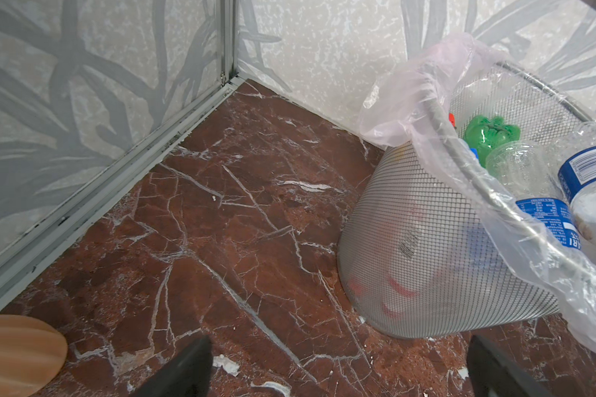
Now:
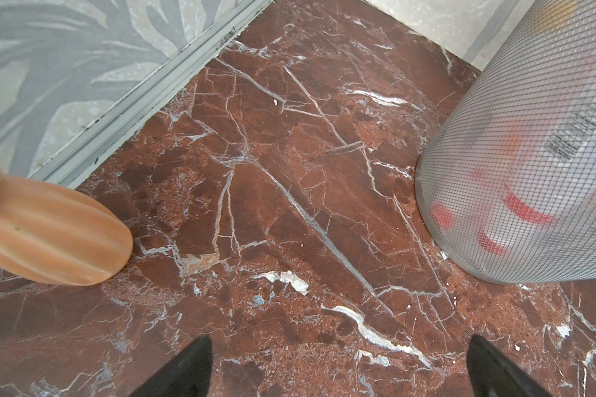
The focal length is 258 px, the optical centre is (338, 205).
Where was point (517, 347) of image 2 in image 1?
[425, 394]
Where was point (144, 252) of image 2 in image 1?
[79, 356]
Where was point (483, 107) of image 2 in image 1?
[369, 209]
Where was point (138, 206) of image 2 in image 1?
[75, 311]
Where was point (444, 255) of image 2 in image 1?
[362, 319]
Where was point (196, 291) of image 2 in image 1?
[130, 388]
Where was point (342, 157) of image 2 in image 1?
[273, 241]
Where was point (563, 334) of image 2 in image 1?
[463, 376]
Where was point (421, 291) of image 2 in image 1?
[342, 356]
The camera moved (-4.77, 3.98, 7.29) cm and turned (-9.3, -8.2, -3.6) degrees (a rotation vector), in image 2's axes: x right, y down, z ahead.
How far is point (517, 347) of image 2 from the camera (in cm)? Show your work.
Same point in image 1: (425, 394)
Lens distortion: small, but non-square pixels can throw off triangulation
Estimated depth ≈ 29.4 cm
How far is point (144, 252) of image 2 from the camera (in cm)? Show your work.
Same point in image 1: (79, 356)
Lens distortion: small, but non-square pixels can throw off triangulation
Estimated depth ≈ 23.8 cm
